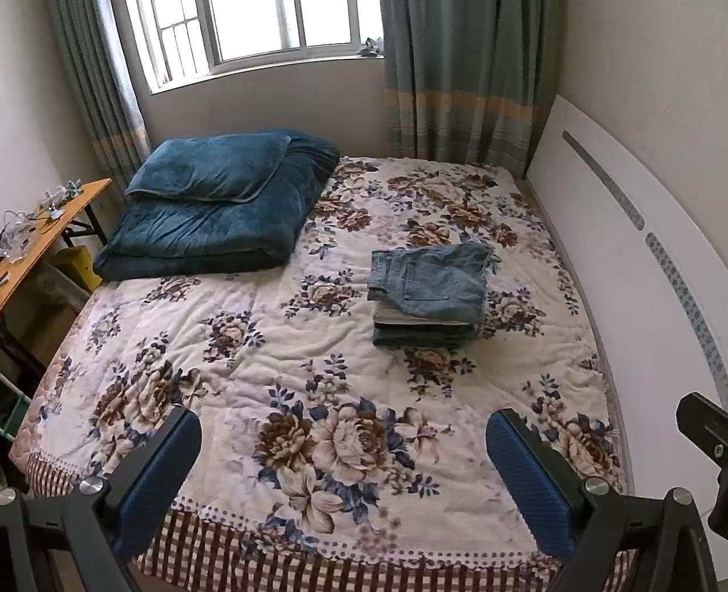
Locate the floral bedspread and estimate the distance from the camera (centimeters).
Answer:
(247,355), 91 cm
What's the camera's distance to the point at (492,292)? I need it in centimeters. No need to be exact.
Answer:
105
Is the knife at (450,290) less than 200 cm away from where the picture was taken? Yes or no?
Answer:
not visible
